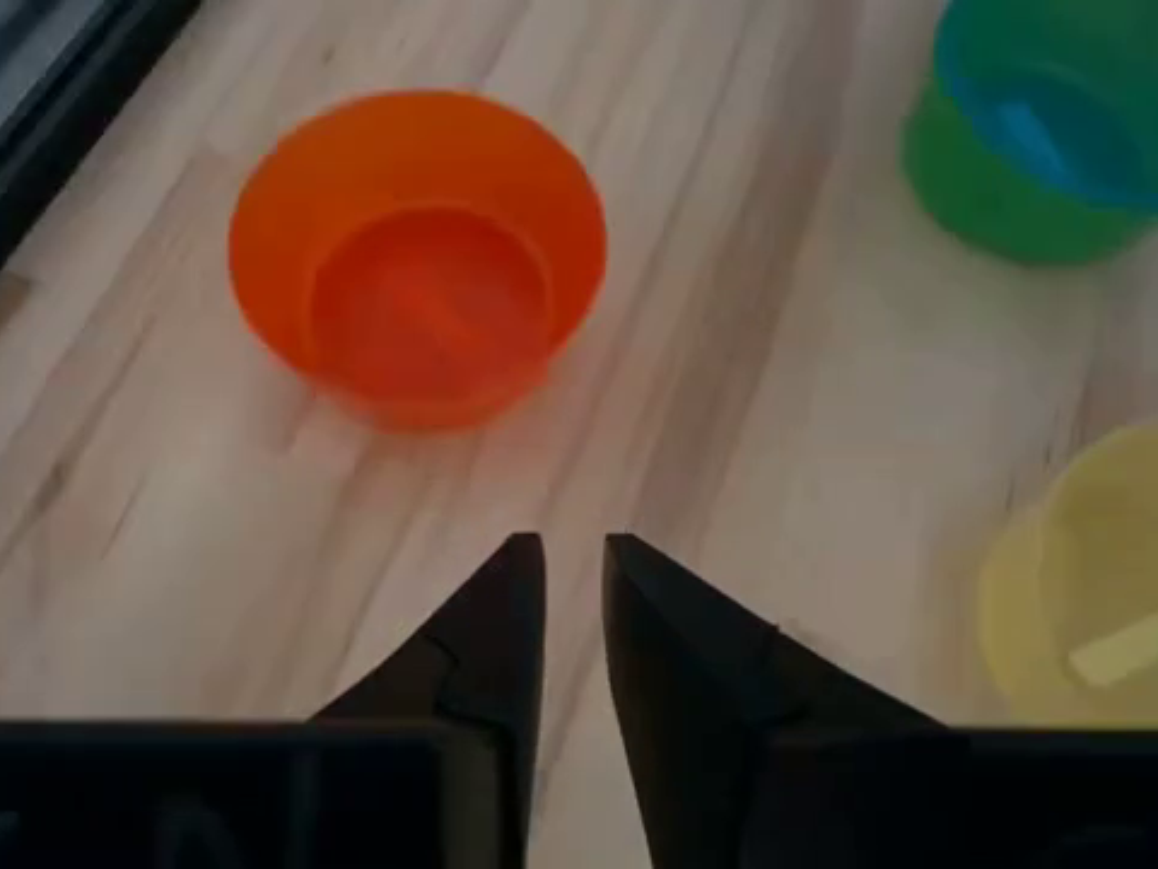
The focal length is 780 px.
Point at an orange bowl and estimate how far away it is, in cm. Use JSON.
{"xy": [420, 225], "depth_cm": 30.2}
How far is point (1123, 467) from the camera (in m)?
0.239
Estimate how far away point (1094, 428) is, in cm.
27.5
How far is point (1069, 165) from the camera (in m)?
0.306
